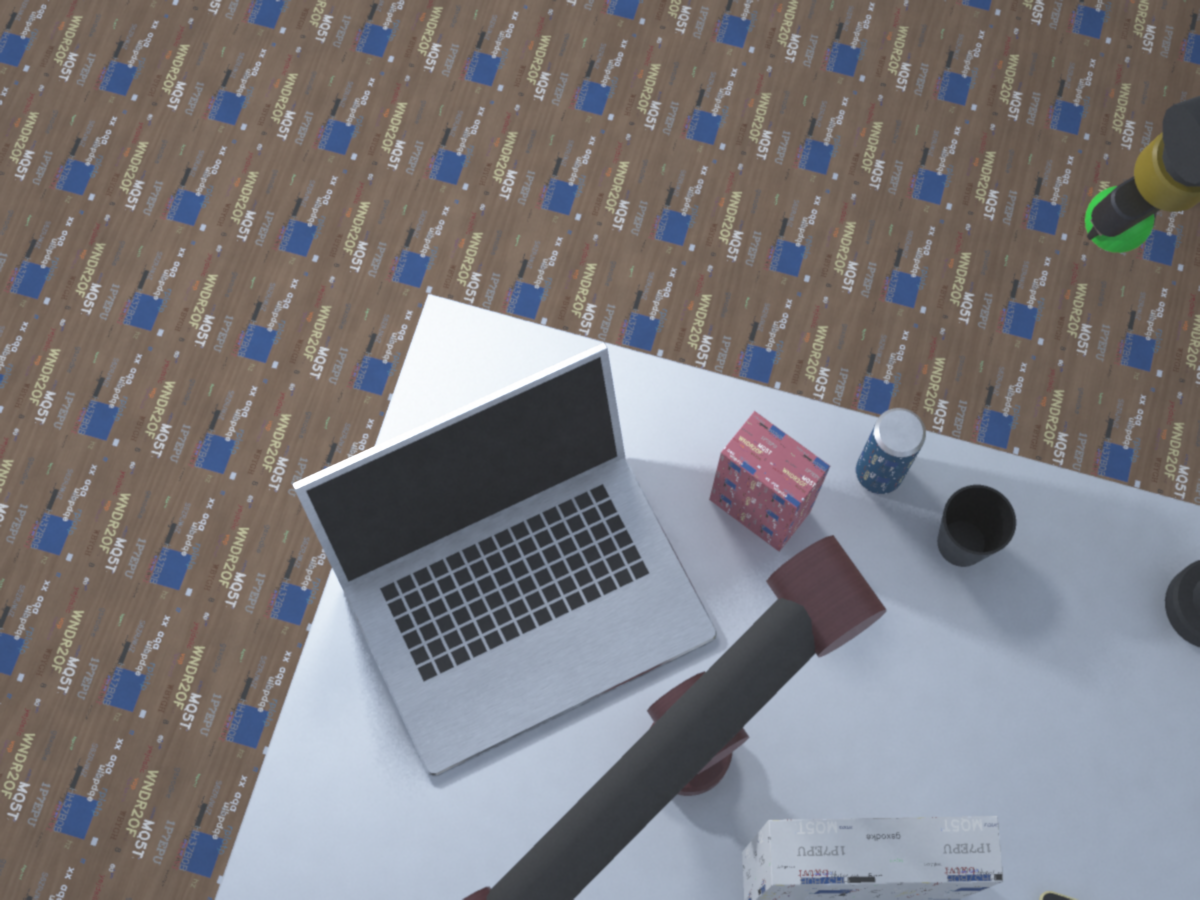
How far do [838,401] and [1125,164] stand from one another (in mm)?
624

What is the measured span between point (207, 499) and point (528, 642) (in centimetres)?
91.2

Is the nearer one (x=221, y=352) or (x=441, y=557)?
(x=441, y=557)

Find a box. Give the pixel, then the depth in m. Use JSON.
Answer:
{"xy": [873, 859], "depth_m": 1.533}

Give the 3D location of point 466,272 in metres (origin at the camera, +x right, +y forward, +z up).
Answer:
(-0.206, 2.715, 0.274)

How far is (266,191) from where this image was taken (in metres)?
2.756

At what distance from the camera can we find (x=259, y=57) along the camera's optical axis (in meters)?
2.834

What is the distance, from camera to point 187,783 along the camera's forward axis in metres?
2.454

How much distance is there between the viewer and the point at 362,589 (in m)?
1.855

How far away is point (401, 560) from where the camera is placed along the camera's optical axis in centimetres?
186.4

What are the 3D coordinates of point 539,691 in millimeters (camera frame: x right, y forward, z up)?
(-63, 1823, -250)

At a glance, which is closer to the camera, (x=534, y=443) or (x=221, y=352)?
(x=534, y=443)

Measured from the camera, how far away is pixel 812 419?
6.359 ft

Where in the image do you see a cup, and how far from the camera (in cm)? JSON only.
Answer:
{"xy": [975, 525], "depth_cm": 189.6}

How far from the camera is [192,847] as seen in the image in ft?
7.957

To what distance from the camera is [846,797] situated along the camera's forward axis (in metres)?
1.804

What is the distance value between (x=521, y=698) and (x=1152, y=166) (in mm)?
809

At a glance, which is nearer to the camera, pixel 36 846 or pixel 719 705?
pixel 719 705

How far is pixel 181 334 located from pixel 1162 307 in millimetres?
1506
